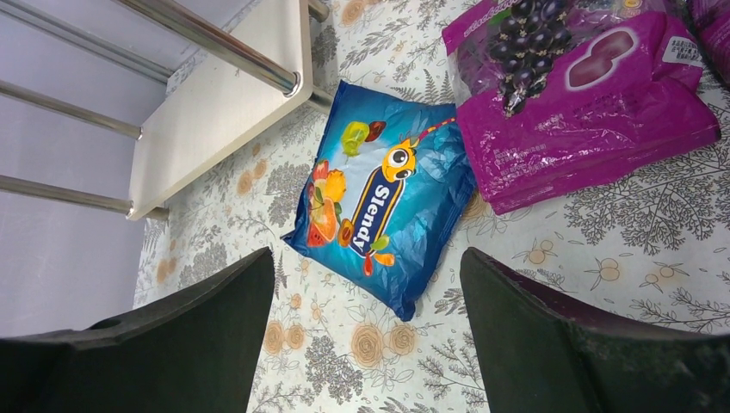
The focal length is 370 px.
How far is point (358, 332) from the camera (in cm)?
36.8
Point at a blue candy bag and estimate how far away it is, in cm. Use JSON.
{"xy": [391, 184], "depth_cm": 33.1}
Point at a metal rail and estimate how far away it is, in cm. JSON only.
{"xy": [21, 187], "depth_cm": 55.7}
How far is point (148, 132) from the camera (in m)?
0.702
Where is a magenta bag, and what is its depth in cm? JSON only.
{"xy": [576, 72], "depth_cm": 21.8}
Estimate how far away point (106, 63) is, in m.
0.822
